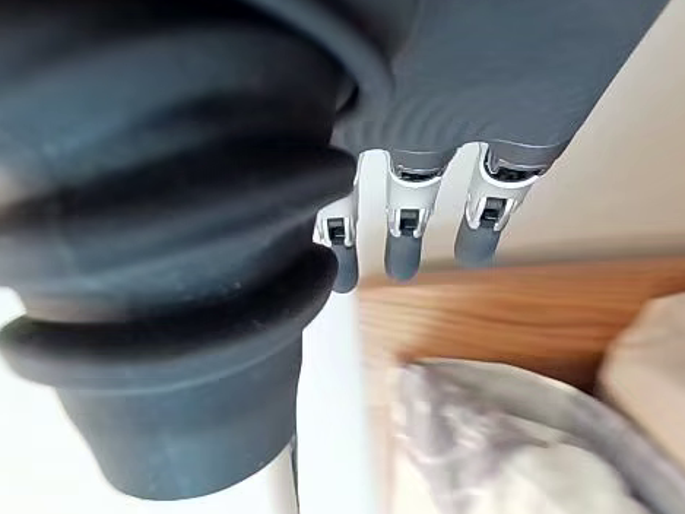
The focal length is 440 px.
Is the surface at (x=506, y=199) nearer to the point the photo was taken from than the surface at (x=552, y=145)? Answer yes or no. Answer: no
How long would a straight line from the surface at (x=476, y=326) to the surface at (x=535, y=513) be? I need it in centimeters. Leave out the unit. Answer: 18.4
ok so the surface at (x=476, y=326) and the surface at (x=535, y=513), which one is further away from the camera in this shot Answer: surface at (x=476, y=326)
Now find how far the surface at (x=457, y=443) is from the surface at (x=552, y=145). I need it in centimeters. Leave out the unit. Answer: 37.2
